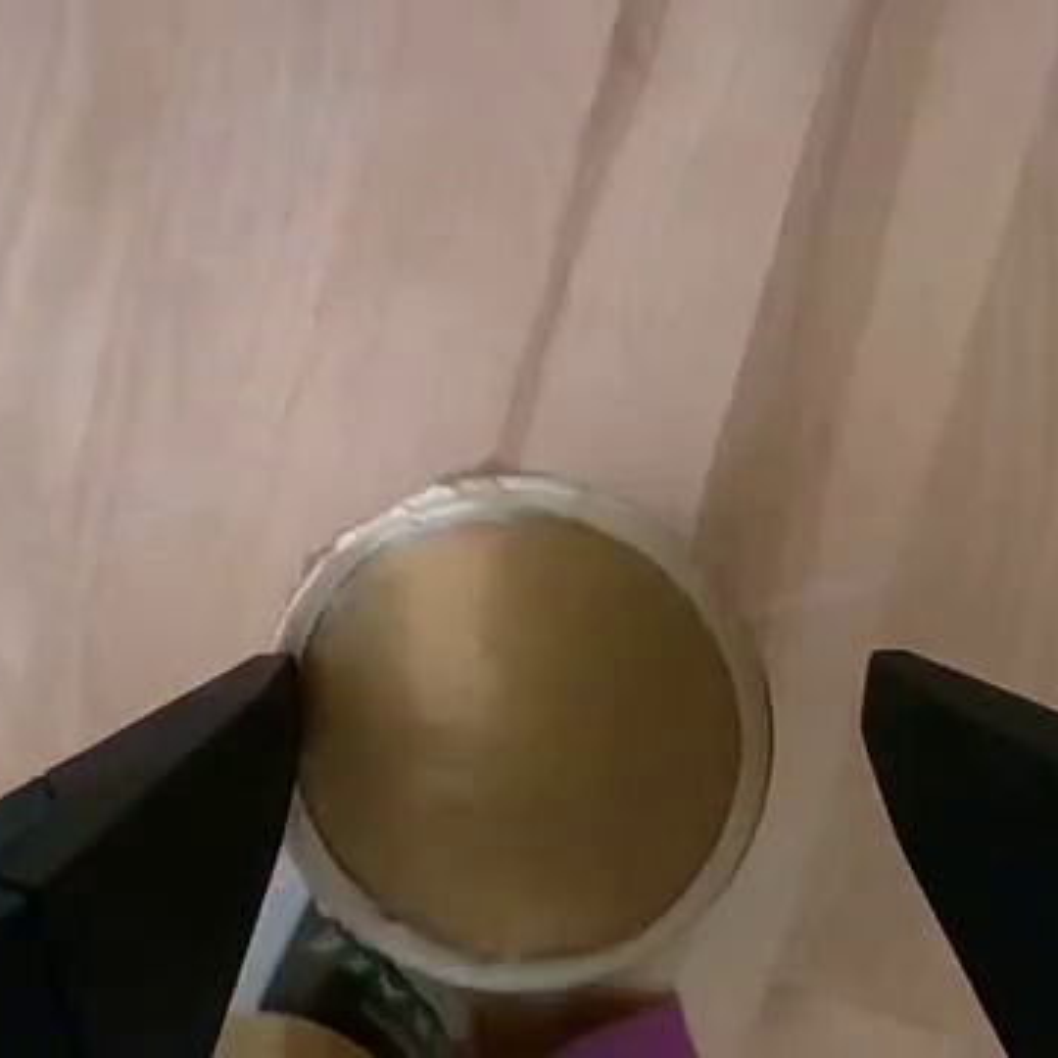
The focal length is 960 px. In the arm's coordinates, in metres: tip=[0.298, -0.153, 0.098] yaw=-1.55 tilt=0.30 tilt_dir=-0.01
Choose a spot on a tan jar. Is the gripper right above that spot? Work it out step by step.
Tan jar: pixel (518, 736)
Going straight down, the gripper lands at: (568, 704)
Gap right in the picture: about -0.006 m
Gap up in the picture: about -0.004 m
Picture right, in the arm's axes = (cos(yaw), sin(yaw)) = (cos(-1.55), sin(-1.55)) = (0.021, -1.000)
Picture up, in the arm's axes = (-sin(yaw), cos(yaw)) = (1.000, 0.021)
Move = gap right * picture right + gap up * picture up = -0.006 * (0.021, -1.000) + (-0.004) * (1.000, 0.021) = (-0.004, 0.006) m
Target = tip + move = (0.298, -0.153) + (-0.004, 0.006) = (0.294, -0.147) m
Length of the move = sqrt((-0.004)^2 + 0.006^2) = 0.007 m
Lined up (within 0.02 m)? 0.007 < 0.02, so yes
